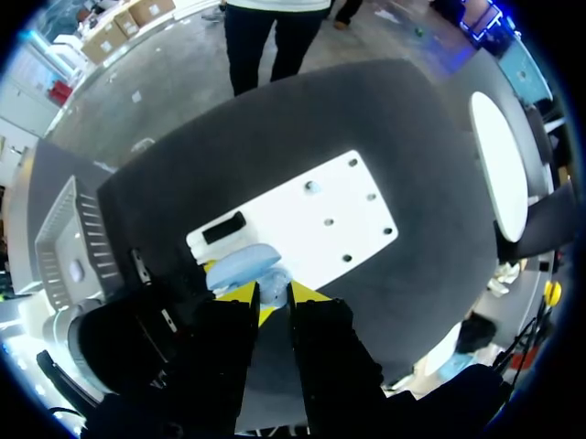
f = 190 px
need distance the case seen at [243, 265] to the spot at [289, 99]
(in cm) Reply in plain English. A straight line from the case seen at [243, 265] to the spot at [289, 99] would be 30.0 centimeters long.
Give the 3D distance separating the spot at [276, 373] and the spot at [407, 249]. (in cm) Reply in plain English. Going straight from the spot at [276, 373] to the spot at [407, 249] covers 30.9 centimeters.
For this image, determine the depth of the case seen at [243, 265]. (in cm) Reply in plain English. The distance from the camera to the case seen at [243, 265] comes out to 10.3 centimeters.
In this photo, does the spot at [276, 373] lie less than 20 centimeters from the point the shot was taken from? No
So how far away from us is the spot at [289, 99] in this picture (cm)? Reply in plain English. The range from the camera to the spot at [289, 99] is 29.5 centimeters.
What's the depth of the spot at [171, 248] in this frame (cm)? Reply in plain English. Along the camera's viewing axis, the spot at [171, 248] is 26.5 centimeters out.
